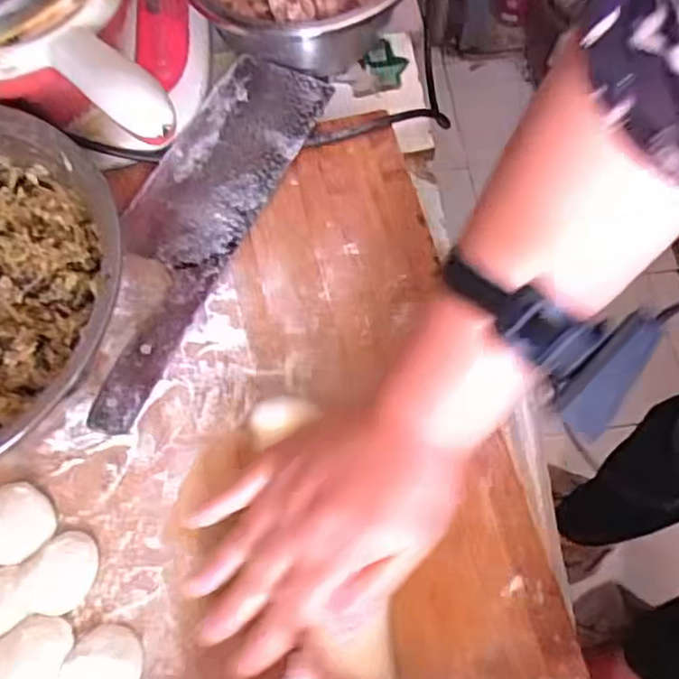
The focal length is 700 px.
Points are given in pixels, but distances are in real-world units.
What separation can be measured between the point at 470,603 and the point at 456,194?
1.38 metres

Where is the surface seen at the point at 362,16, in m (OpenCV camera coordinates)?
(0.017, -0.237, 0.511)

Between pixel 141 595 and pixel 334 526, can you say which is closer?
pixel 334 526

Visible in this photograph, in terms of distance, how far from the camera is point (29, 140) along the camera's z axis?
44.7cm

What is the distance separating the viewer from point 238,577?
372 millimetres

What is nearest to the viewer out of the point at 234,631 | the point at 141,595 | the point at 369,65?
the point at 234,631

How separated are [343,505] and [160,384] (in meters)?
0.17

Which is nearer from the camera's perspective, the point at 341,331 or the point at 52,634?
the point at 52,634

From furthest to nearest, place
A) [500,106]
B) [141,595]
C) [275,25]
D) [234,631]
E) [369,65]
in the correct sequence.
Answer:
[500,106], [369,65], [275,25], [141,595], [234,631]

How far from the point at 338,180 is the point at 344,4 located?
138 millimetres

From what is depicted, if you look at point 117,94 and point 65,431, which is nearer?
point 117,94

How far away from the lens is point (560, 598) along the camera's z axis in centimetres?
40.1

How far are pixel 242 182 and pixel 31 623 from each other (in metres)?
0.32

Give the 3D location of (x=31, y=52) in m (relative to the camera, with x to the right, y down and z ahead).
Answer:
(-0.190, -0.177, 0.429)

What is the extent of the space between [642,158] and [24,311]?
1.176 feet

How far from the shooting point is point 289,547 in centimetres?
35.6

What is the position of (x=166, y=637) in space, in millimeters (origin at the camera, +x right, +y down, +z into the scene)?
(-98, 169, 395)

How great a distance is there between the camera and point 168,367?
464 millimetres

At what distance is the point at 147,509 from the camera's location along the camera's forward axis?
0.43 meters

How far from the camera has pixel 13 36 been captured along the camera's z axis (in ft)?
1.45

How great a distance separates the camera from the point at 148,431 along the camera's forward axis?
447mm

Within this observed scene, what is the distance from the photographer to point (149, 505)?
1.404 ft

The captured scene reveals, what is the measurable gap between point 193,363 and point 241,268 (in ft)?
0.25
